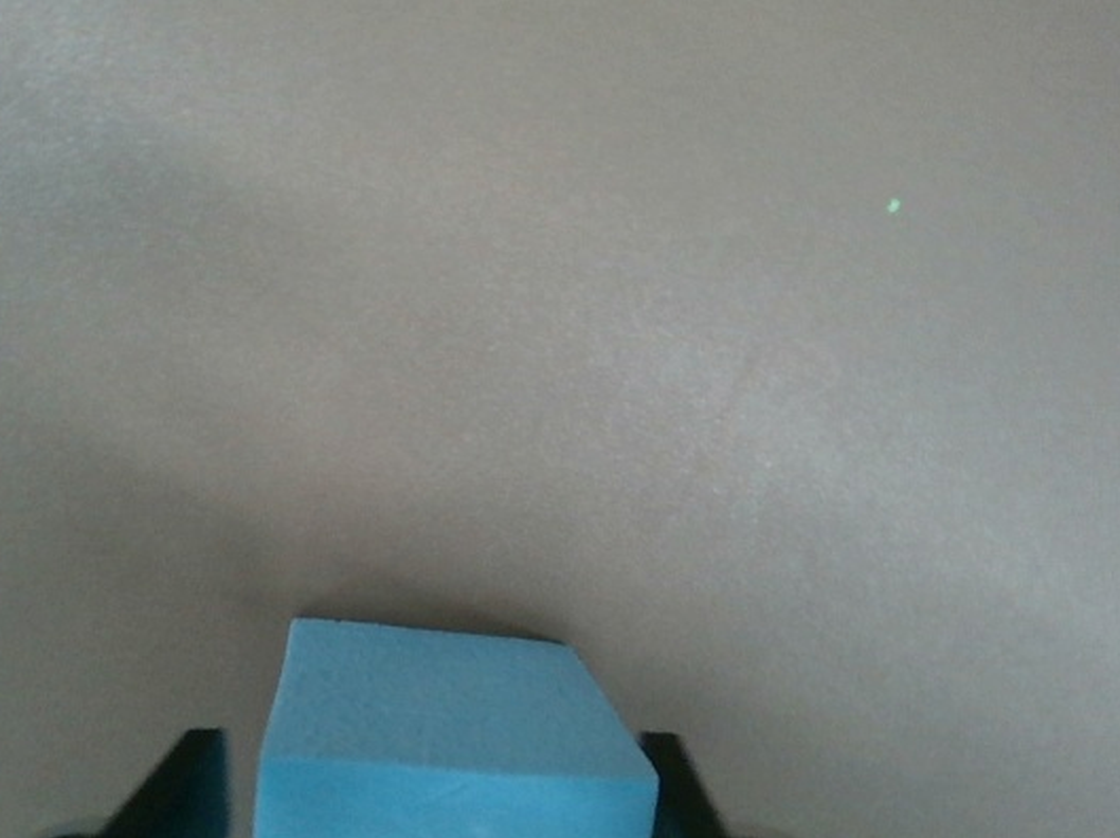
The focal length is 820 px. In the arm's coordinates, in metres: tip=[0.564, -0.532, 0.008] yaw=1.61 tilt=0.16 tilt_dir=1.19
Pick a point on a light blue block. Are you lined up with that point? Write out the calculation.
Light blue block: pixel (445, 809)
Spot straight below the gripper: (431, 788)
Offset right in the picture ≈ -0.001 m
Offset up in the picture ≈ 0.022 m (measured parallel to the ground, though from here the point appears below the landing spot)
Picture right, in the arm's axes = (cos(yaw), sin(yaw)) = (cos(1.61), sin(1.61)) = (-0.039, 0.999)
Picture up, in the arm's axes = (-sin(yaw), cos(yaw)) = (-0.999, -0.039)
Move = offset right · picture right + offset up · picture up = -0.001 · (-0.039, 0.999) + 0.022 · (-0.999, -0.039) = (-0.022, -0.002) m
Target = tip + move = (0.564, -0.532) + (-0.022, -0.002) = (0.542, -0.534) m
Length of the move = √((-0.022)² + (-0.002)²) = 0.022 m
Lined up (within 0.02 m)? 0.022 ≥ 0.02, so no
